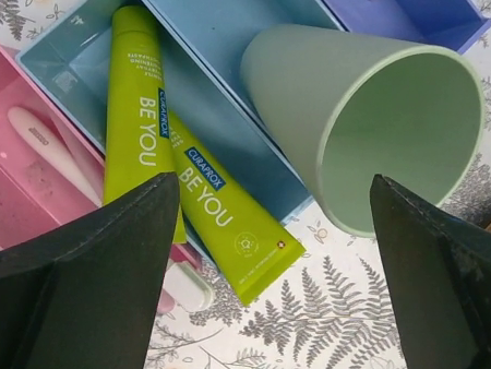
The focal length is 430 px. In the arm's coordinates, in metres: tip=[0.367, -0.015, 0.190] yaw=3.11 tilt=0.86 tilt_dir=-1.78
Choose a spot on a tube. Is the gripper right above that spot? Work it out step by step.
Tube: pixel (251, 248)
Going straight down, the gripper lands at: (230, 148)
Error right in the picture ≈ 0.005 m
Error up in the picture ≈ -0.050 m
Picture right, in the arm's axes = (cos(yaw), sin(yaw)) = (cos(3.11), sin(3.11)) = (-1.000, 0.032)
Picture up, in the arm's axes = (-sin(yaw), cos(yaw)) = (-0.032, -1.000)
Move = error right × picture right + error up × picture up = 0.005 × (-1.000, 0.032) + (-0.050) × (-0.032, -1.000) = (-0.003, 0.050) m
Goal = tip + move = (0.367, -0.015) + (-0.003, 0.050) = (0.364, 0.035) m
Distance to move = √((-0.003)² + 0.050²) = 0.050 m
Lined up (within 0.02 m)? 0.050 ≥ 0.02, so no
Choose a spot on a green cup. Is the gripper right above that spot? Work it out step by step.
Green cup: pixel (356, 107)
Going straight down, the gripper lands at: (230, 148)
Error right in the picture ≈ 0.063 m
Error up in the picture ≈ 0.029 m
Picture right, in the arm's axes = (cos(yaw), sin(yaw)) = (cos(3.11), sin(3.11)) = (-1.000, 0.032)
Picture up, in the arm's axes = (-sin(yaw), cos(yaw)) = (-0.032, -1.000)
Move = error right × picture right + error up × picture up = 0.063 × (-1.000, 0.032) + 0.029 × (-0.032, -1.000) = (-0.064, -0.027) m
Goal = tip + move = (0.367, -0.015) + (-0.064, -0.027) = (0.303, -0.042) m
Distance to move = √((-0.064)² + (-0.027)²) = 0.069 m
Lined up (within 0.02 m)? 0.069 ≥ 0.02, so no
